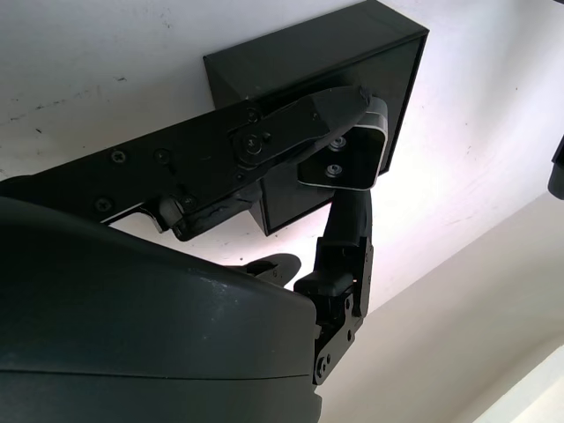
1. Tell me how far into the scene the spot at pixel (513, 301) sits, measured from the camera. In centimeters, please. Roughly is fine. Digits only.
97
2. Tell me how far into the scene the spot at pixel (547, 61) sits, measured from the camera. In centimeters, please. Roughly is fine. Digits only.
31
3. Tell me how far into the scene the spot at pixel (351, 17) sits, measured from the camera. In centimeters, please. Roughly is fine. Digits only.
15
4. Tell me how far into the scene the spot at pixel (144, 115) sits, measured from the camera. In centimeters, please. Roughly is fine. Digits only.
14
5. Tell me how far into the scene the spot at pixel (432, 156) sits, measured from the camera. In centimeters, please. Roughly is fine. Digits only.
32
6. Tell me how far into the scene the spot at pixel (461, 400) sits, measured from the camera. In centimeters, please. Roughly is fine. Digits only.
86
